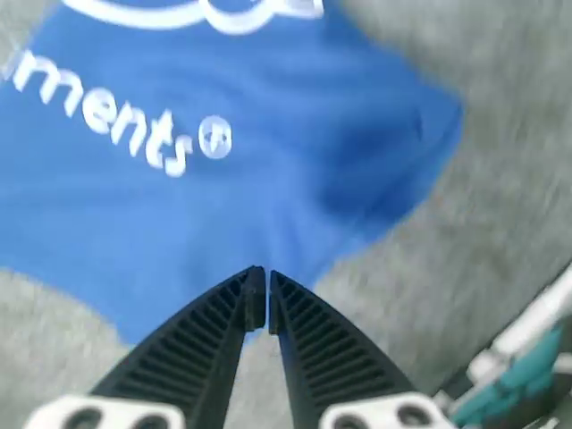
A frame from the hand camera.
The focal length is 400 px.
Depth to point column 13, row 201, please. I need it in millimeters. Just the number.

189

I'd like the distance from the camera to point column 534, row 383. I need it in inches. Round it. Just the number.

8

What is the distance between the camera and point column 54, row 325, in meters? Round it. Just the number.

0.21

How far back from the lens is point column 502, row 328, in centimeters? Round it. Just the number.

21

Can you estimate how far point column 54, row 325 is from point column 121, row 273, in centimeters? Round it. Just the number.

5

